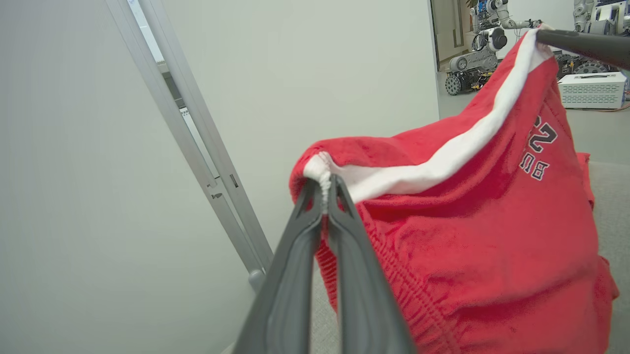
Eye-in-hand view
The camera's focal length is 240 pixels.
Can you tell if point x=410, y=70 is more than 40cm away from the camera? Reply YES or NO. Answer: YES
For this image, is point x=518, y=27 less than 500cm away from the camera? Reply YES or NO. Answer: YES
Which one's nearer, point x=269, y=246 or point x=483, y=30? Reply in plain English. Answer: Going with point x=269, y=246.
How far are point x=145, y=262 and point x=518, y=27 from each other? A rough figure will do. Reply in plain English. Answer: About 350cm, straight-line.
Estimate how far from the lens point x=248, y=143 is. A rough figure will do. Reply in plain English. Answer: The camera is 58cm from point x=248, y=143.
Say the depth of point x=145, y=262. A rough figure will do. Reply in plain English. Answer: Its depth is about 49cm.
